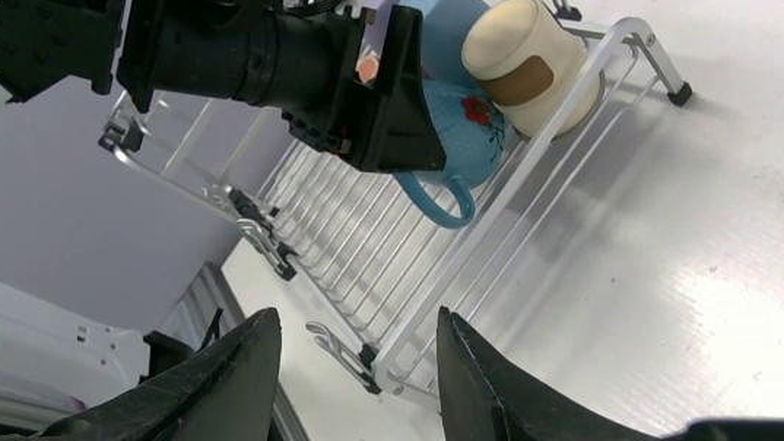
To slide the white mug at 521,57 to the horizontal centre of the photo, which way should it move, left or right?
left
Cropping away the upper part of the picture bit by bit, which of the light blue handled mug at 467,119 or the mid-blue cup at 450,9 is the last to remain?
the light blue handled mug
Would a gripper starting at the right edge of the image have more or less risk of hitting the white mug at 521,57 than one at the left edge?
more
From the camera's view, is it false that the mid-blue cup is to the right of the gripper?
no
